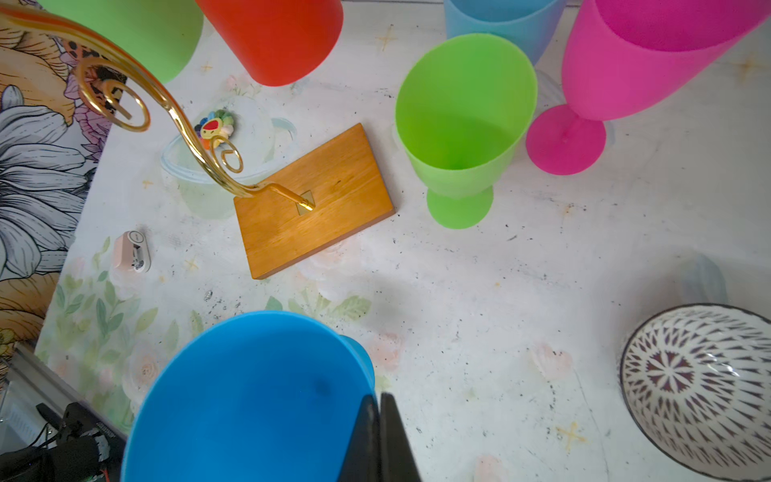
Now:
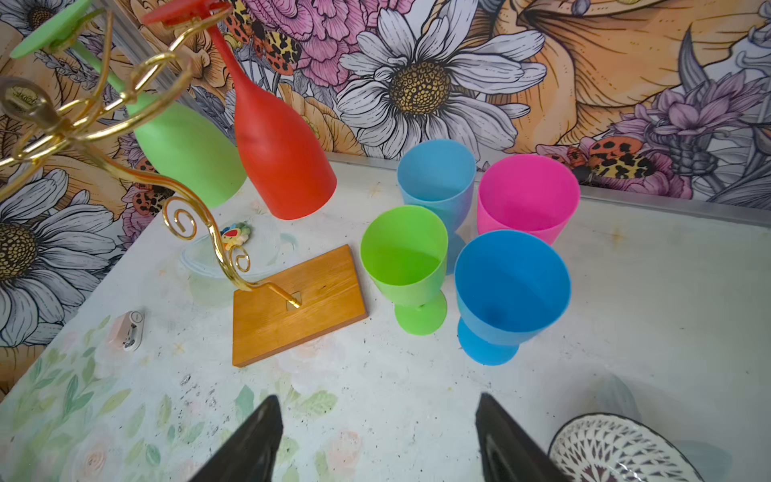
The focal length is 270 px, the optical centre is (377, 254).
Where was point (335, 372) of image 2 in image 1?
[365, 276]
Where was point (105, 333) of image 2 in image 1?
[111, 256]
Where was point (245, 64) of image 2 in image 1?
out of view
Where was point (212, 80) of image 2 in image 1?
out of view
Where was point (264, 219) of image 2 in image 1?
[246, 101]
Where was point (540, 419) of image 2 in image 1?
[603, 309]
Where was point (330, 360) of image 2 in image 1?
[357, 264]
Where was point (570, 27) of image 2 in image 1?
out of view
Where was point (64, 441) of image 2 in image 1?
[112, 357]
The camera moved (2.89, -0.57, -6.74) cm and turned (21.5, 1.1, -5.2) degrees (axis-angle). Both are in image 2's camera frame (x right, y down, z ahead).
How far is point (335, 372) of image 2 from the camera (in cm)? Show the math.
Same point in image 1: (365, 276)
Lens distortion: small, but non-square pixels can throw off triangulation
Depth ≈ 37.7 cm
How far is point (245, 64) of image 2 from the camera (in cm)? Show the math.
Same point in image 1: out of view, so can't triangulate
Depth ≈ 52.9 cm
